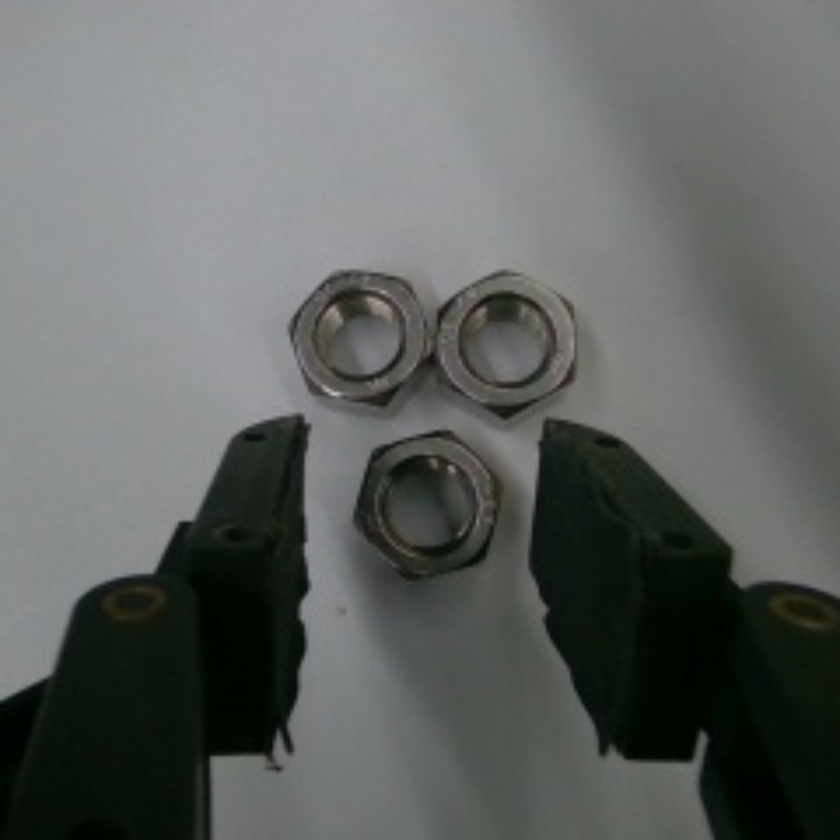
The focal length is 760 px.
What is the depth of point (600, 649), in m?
0.078
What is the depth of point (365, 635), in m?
0.120
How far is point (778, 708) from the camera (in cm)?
5.7
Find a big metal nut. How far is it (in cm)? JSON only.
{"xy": [358, 292], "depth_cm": 12.2}
